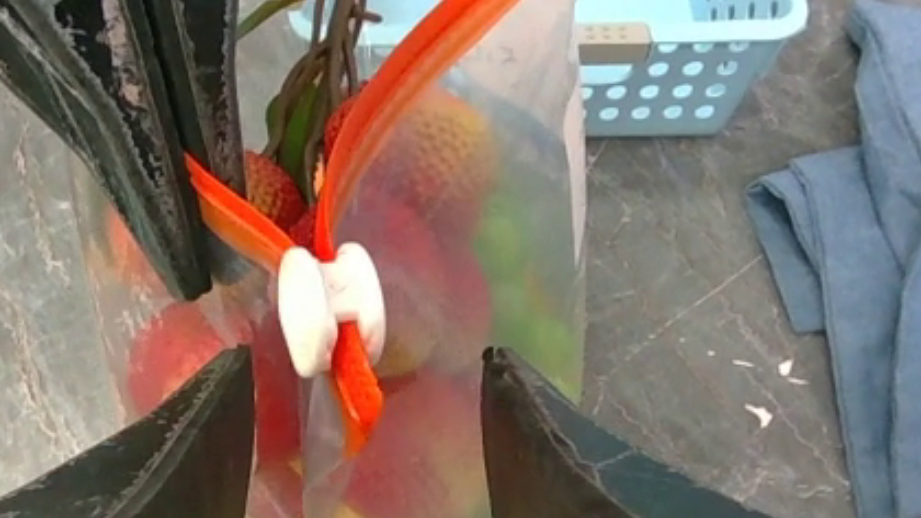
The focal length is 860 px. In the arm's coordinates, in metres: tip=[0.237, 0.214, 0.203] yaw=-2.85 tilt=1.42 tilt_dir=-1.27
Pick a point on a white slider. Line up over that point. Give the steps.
White slider: at (316, 293)
Where the gripper would land: (366, 358)
Offset right in the picture ≈ -0.004 m
Offset up in the picture ≈ -0.013 m, after correcting for the viewing angle (in raw pixels, the point is above the landing spot)
Picture right, in the arm's axes = (cos(yaw), sin(yaw)) = (cos(-2.85), sin(-2.85)) = (-0.958, -0.287)
Picture up, in the arm's axes = (-sin(yaw), cos(yaw)) = (0.287, -0.958)
Move = offset right · picture right + offset up · picture up = -0.004 · (-0.958, -0.287) + (-0.013) · (0.287, -0.958) = (0.000, 0.014) m
Target = tip + move = (0.237, 0.214) + (0.000, 0.014) = (0.237, 0.228) m
Distance to move = √(0.000² + 0.014²) = 0.014 m
Lined up before the move (within 0.02 m)? 0.014 < 0.02, so yes
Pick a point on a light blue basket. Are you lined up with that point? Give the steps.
Light blue basket: at (691, 1)
Where the gripper would land: (366, 358)
Offset right in the picture ≈ 0.164 m
Offset up in the picture ≈ 0.281 m
Picture right, in the arm's axes = (cos(yaw), sin(yaw)) = (cos(-2.85), sin(-2.85)) = (-0.958, -0.287)
Picture up, in the arm's axes = (-sin(yaw), cos(yaw)) = (0.287, -0.958)
Move = offset right · picture right + offset up · picture up = 0.164 · (-0.958, -0.287) + 0.281 · (0.287, -0.958) = (-0.076, -0.316) m
Target = tip + move = (0.237, 0.214) + (-0.076, -0.316) = (0.161, -0.102) m
Distance to move = √((-0.076)² + (-0.316)²) = 0.325 m
Lined up (within 0.02 m)? 0.325 ≥ 0.02, so no
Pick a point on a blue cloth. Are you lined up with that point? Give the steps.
Blue cloth: at (919, 246)
Where the gripper would land: (366, 358)
Offset right in the picture ≈ 0.212 m
Offset up in the picture ≈ 0.112 m
Picture right, in the arm's axes = (cos(yaw), sin(yaw)) = (cos(-2.85), sin(-2.85)) = (-0.958, -0.287)
Picture up, in the arm's axes = (-sin(yaw), cos(yaw)) = (0.287, -0.958)
Move = offset right · picture right + offset up · picture up = 0.212 · (-0.958, -0.287) + 0.112 · (0.287, -0.958) = (-0.171, -0.168) m
Target = tip + move = (0.237, 0.214) + (-0.171, -0.168) = (0.066, 0.046) m
Distance to move = √((-0.171)² + (-0.168)²) = 0.240 m
Lined up (within 0.02 m)? 0.240 ≥ 0.02, so no
